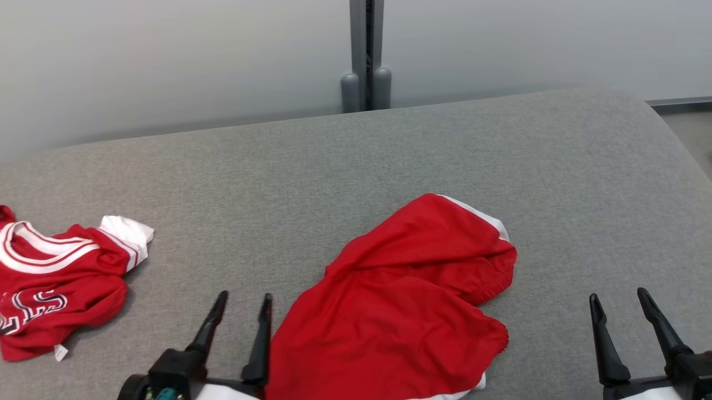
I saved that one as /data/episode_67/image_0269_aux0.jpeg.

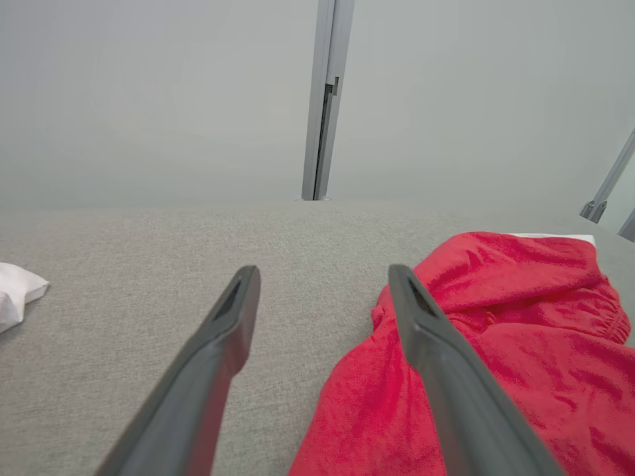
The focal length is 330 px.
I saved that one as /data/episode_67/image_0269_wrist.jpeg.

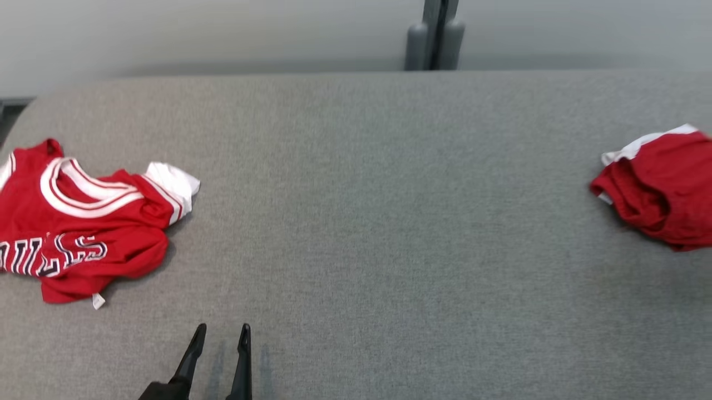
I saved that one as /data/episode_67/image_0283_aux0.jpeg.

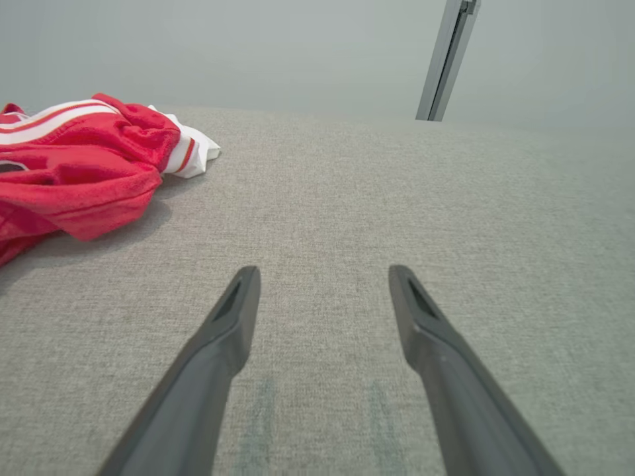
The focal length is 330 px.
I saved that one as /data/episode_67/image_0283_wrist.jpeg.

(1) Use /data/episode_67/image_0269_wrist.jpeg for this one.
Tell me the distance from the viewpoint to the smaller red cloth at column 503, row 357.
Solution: 196 millimetres
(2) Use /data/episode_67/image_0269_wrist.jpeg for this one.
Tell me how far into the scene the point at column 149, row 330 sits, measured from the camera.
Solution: 216 millimetres
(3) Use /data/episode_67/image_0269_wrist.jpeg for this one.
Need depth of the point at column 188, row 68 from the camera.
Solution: 481 millimetres
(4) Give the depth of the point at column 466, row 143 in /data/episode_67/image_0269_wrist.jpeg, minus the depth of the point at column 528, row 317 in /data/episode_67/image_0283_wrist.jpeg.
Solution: 556 millimetres
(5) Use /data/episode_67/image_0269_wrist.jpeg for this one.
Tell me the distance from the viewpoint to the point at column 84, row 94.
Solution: 462 millimetres
